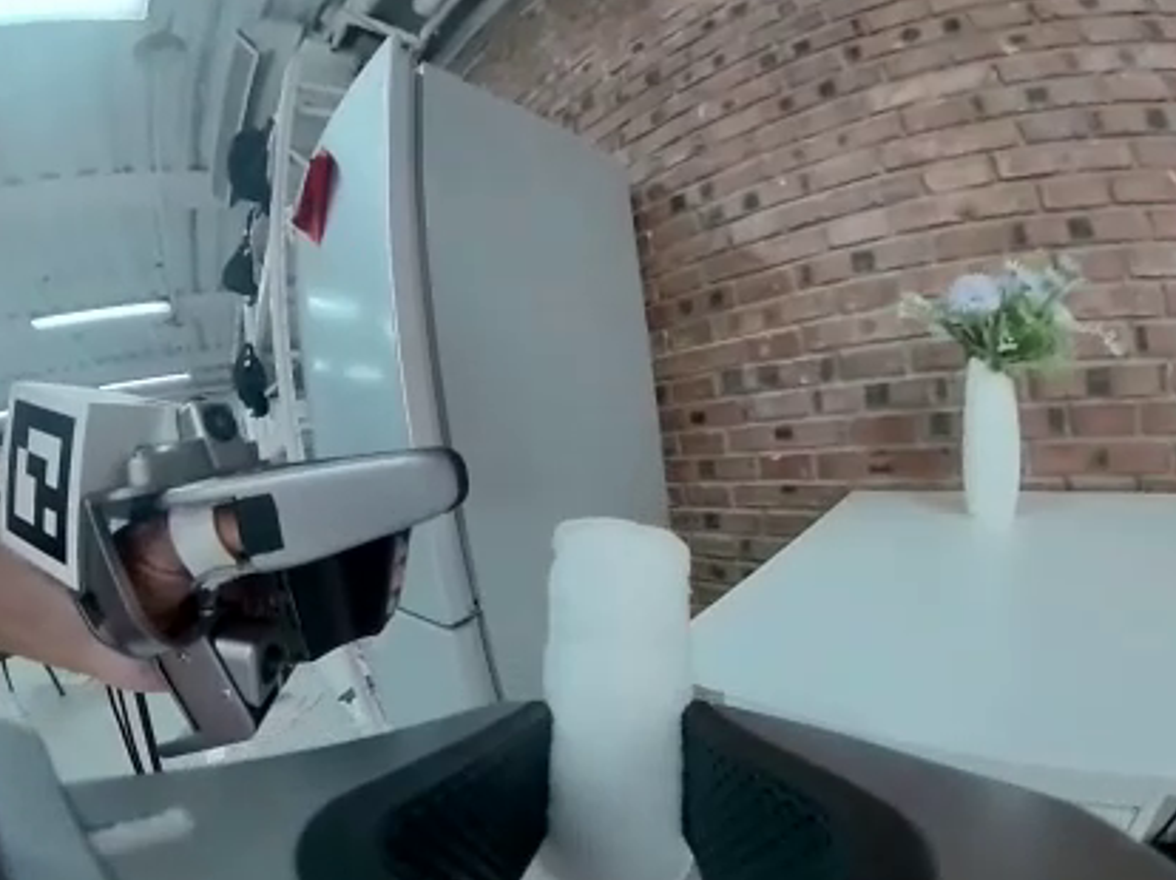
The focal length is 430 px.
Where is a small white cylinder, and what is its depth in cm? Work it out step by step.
Pixel: (617, 586)
Endpoints: (552, 709), (683, 709)
Size in pixels = 683 - 552 = 131 px
Actual size ~ 3.1 cm
Distance = focal length * actual size / size in pixels = 430 * 3.1 / 131 = 10.2 cm
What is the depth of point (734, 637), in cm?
30.6
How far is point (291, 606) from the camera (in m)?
0.144
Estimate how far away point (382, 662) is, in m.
0.742
